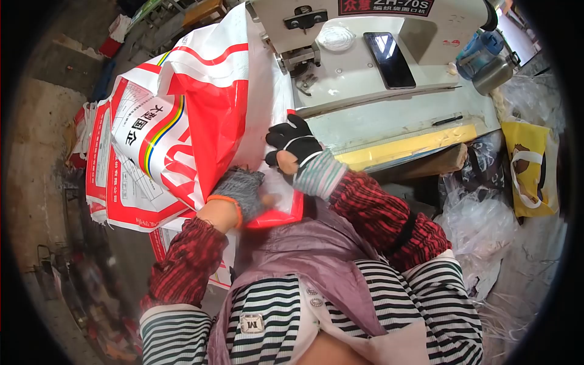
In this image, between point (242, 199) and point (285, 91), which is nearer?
point (242, 199)

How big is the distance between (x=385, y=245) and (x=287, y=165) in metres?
0.199

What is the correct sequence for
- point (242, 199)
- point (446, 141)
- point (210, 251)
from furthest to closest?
point (446, 141)
point (242, 199)
point (210, 251)

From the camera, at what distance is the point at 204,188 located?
275 mm

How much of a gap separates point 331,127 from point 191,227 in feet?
1.113

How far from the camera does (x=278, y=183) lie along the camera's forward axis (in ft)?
1.217

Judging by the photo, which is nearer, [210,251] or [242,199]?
[210,251]

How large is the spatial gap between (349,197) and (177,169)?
0.279m

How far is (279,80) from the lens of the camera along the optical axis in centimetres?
37.0

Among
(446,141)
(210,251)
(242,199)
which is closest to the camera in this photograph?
(210,251)

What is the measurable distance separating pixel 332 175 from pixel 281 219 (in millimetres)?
112

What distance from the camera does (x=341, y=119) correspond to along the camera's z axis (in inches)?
15.50

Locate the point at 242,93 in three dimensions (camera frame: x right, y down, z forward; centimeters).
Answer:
(-7.0, -12.7, 26.0)

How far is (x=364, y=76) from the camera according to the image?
334 millimetres

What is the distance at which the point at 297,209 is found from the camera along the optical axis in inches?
13.02

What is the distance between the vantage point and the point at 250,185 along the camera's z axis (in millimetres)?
303

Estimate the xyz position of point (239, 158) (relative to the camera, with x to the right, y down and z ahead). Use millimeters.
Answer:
(-102, -38, 390)

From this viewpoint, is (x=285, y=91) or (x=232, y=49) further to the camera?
(x=285, y=91)

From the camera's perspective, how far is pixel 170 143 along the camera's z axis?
0.293m

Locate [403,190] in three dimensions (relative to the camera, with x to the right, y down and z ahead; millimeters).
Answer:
(723, 86, 998)

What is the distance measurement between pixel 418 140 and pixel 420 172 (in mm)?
285

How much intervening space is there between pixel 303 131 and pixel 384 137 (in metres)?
0.198

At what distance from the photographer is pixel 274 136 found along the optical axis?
31.7 centimetres
